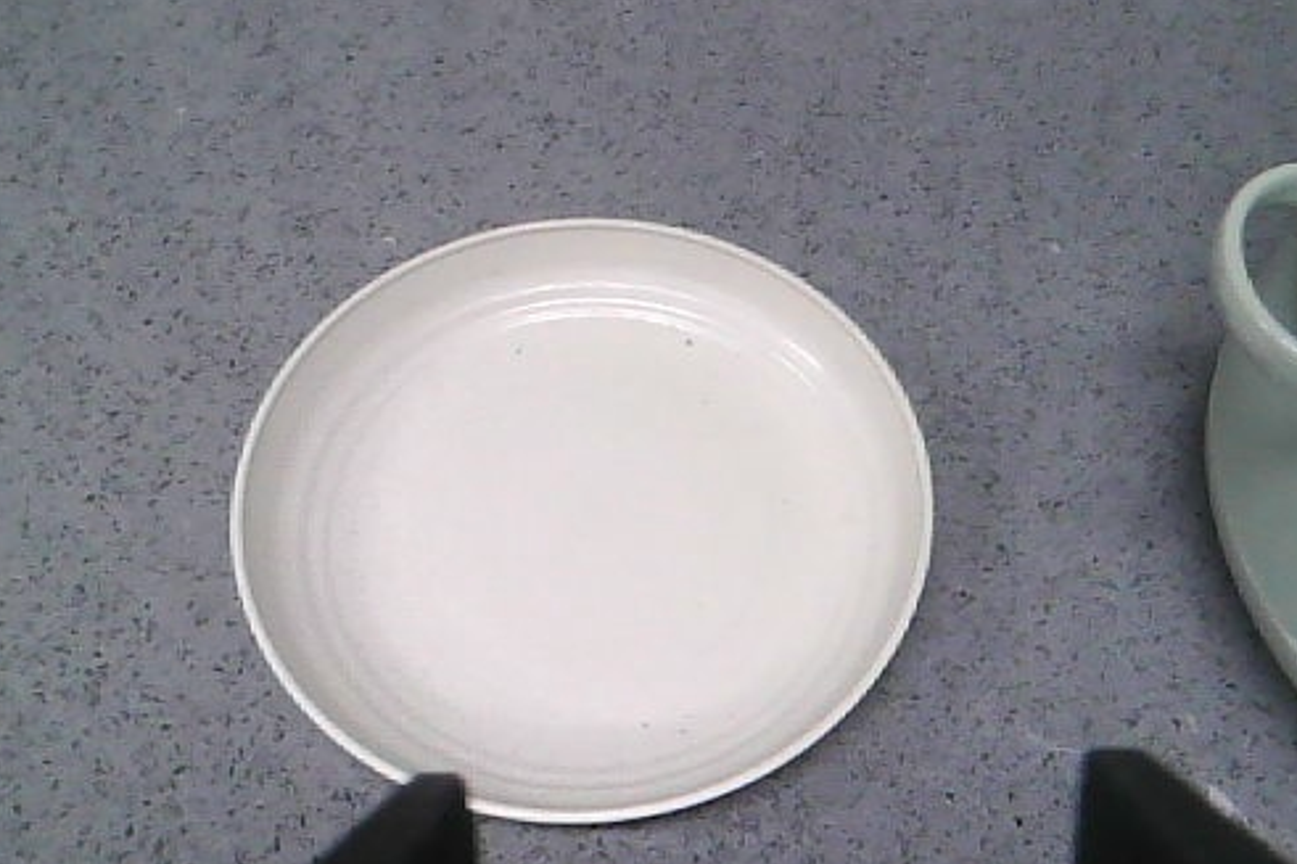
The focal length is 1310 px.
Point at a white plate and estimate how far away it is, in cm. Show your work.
Location: (582, 495)
Opposite edges: (233, 520), (931, 520)
Apparent size = 931 - 233 = 698 px
Real size ≈ 19.3 cm
Distance = focal length * real size / apparent size = 1310 * 19.3 / 698 = 36.2 cm
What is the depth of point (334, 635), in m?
0.361
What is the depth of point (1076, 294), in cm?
46.1
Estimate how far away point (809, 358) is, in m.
0.415
